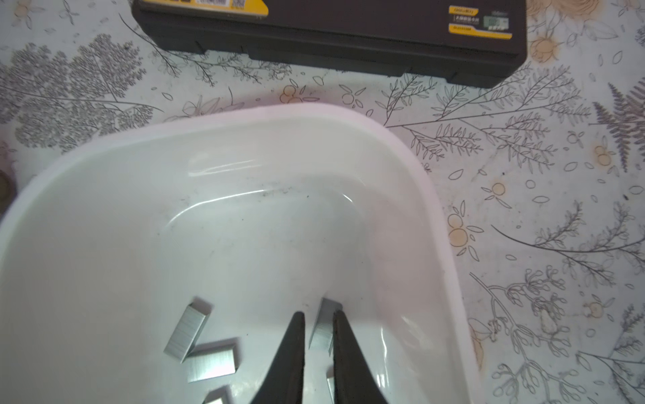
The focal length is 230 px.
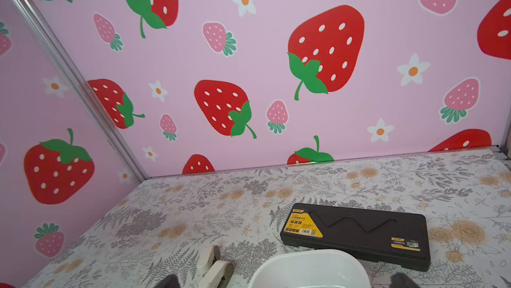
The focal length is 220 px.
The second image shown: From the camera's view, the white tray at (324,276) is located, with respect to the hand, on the right.
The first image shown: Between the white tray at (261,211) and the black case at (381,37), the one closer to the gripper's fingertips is the white tray.
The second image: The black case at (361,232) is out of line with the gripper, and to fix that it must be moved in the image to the left.
